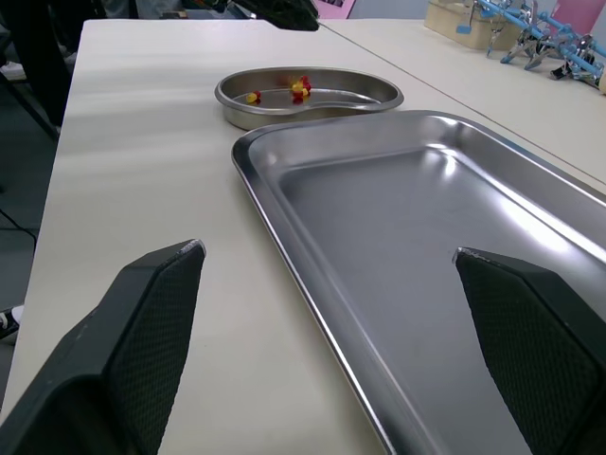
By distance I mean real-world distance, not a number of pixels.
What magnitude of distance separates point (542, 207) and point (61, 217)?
30.9cm

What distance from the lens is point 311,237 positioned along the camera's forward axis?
21.4 centimetres

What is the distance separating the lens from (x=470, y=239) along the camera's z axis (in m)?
0.225

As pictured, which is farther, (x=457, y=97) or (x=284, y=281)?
(x=457, y=97)

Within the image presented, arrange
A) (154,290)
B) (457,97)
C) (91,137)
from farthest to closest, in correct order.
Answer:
(457,97) → (91,137) → (154,290)

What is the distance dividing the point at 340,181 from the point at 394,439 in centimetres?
18.0

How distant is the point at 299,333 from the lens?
0.545ft

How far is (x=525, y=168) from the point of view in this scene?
0.261m

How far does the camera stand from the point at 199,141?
0.982 feet

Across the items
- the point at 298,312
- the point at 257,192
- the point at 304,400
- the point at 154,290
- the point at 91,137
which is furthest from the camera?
the point at 91,137

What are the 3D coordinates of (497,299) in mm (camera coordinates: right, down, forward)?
(43, 15, 82)

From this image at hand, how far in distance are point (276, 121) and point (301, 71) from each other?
0.124m

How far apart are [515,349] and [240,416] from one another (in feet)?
0.332

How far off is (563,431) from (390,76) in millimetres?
474

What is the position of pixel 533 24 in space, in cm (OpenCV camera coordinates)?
(34.3, -30.7, 54.2)

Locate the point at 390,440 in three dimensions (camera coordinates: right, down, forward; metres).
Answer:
(0.027, 0.064, 0.112)

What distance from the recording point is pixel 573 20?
0.548 metres

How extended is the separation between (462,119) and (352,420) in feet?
0.858

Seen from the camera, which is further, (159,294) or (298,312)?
(298,312)

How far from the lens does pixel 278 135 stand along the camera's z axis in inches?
10.40

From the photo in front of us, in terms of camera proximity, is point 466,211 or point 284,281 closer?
point 284,281

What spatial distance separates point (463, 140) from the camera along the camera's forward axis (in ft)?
0.999

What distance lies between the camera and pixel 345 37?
621 mm
